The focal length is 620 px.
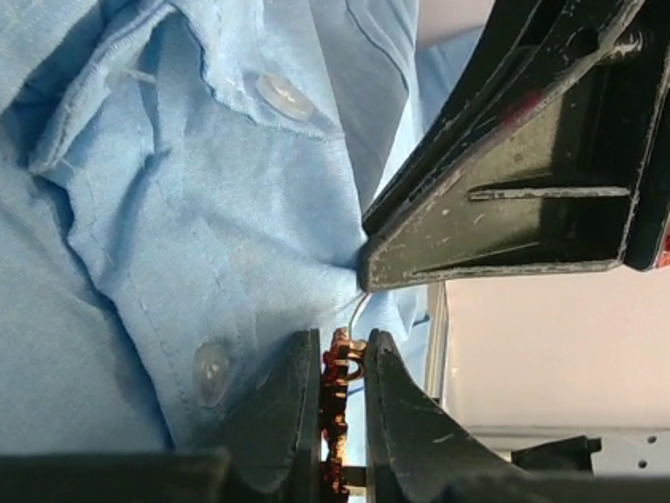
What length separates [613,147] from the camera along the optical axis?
17.6cm

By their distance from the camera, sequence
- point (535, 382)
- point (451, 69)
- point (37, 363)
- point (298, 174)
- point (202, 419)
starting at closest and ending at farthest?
point (37, 363) → point (202, 419) → point (298, 174) → point (451, 69) → point (535, 382)

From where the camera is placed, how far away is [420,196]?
0.524ft

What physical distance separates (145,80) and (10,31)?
0.111 ft

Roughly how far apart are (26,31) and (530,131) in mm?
130

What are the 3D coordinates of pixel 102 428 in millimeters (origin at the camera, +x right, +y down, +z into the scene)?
(-40, 30, 106)

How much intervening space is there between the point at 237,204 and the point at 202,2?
0.162 ft

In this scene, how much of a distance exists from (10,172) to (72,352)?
0.098 ft

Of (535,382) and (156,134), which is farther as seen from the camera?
(535,382)

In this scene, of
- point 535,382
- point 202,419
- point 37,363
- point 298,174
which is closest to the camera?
point 37,363

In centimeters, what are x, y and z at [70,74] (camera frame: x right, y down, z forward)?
(-3.9, -2.6, 9.2)

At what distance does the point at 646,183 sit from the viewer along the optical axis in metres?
0.17

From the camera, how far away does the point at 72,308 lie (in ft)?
0.33

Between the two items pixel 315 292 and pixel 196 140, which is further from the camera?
pixel 315 292

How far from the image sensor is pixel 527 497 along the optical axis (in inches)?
1.26

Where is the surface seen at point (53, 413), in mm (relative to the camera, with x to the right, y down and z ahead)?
(-43, 25, 94)

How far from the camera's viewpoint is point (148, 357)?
0.360 feet

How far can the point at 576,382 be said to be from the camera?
0.82 m

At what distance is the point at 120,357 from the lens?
0.364ft

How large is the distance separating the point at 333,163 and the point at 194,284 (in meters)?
0.05

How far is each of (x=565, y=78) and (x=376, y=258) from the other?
0.214 feet

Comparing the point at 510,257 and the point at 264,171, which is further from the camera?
the point at 510,257

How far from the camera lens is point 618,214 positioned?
0.18 meters
